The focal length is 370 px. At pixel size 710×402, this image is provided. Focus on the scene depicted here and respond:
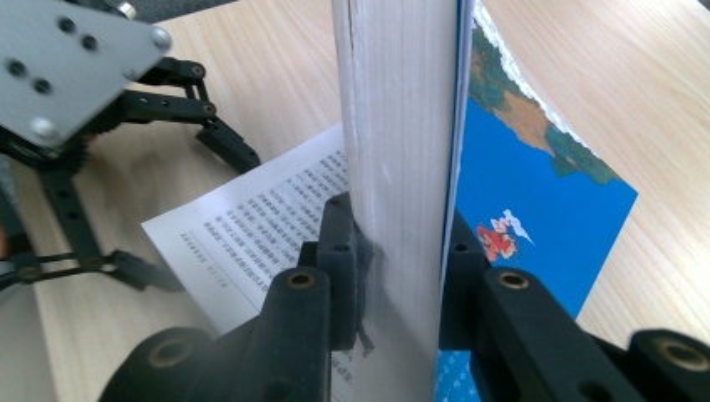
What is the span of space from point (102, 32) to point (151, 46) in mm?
17

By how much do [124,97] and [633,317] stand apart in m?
0.323

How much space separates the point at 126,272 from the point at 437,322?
0.160m

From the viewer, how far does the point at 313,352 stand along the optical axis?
52 millimetres

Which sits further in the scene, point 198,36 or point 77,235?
point 198,36

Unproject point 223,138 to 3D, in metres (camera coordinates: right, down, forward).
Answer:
(-0.078, -0.037, 0.217)

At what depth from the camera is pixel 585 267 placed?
20.0 cm

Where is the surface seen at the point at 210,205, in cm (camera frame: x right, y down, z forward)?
(-7.5, 0.2, 18.9)

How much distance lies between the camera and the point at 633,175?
27.1 centimetres

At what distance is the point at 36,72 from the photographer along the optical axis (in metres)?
0.127

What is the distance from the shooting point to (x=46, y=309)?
20.6 cm

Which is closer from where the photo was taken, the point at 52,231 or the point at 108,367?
the point at 108,367

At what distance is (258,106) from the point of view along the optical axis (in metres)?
0.266

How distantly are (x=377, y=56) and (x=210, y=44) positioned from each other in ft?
0.850

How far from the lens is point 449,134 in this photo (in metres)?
0.071

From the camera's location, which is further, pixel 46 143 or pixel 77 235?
pixel 77 235

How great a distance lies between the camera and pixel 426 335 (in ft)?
0.271

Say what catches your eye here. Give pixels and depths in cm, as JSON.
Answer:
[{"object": "printed page", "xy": [270, 220], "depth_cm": 19.2}, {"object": "illustrated blue cover", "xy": [538, 191], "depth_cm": 21.1}]
